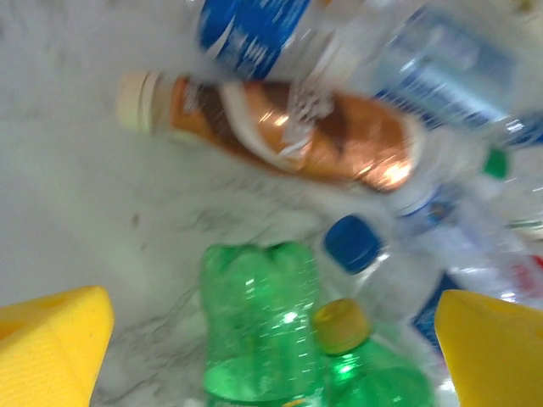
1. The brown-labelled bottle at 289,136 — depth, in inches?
roughly 6.7 in
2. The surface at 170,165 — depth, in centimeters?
roughly 20.2 cm
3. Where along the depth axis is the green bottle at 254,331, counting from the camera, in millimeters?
roughly 150 mm
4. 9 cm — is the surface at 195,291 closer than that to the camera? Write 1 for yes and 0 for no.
0
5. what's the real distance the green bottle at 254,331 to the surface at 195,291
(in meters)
roughly 0.060 m
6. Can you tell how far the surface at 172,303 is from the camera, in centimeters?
roughly 19.2 cm
